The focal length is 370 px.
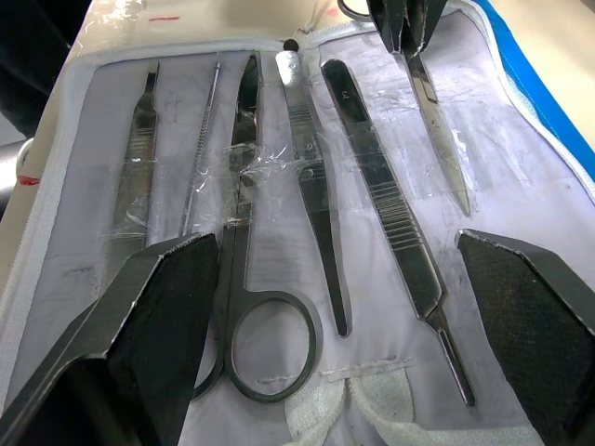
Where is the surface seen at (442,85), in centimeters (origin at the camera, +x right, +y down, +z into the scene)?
(5.1, -4.8, 13.1)

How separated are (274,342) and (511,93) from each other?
114 millimetres

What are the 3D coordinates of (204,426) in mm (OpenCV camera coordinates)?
(-21, 46, 81)

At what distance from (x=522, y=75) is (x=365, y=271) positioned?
95 millimetres

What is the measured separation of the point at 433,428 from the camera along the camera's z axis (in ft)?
0.25

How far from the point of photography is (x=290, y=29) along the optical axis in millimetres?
163

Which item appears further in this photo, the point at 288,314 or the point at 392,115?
the point at 392,115

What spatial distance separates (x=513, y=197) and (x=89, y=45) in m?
0.19

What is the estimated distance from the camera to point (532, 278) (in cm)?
6.8

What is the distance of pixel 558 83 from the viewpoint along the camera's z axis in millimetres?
125

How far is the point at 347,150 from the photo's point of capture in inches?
4.67

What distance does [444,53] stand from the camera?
0.457 ft

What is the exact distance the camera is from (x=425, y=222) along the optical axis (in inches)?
4.06

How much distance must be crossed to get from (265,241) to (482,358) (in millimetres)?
61

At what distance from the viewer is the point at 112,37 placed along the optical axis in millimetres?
176

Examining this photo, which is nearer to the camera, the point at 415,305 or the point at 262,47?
the point at 415,305

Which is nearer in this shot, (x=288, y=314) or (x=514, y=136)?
(x=288, y=314)

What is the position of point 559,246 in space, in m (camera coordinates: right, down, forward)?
(0.068, 0.007, 0.095)

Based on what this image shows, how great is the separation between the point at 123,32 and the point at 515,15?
0.18 m

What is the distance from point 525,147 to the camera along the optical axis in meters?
0.11

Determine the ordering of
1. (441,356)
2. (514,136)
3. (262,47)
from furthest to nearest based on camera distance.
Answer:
(262,47) → (514,136) → (441,356)

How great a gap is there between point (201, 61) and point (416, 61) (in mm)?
86

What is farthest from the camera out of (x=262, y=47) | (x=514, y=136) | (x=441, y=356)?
(x=262, y=47)
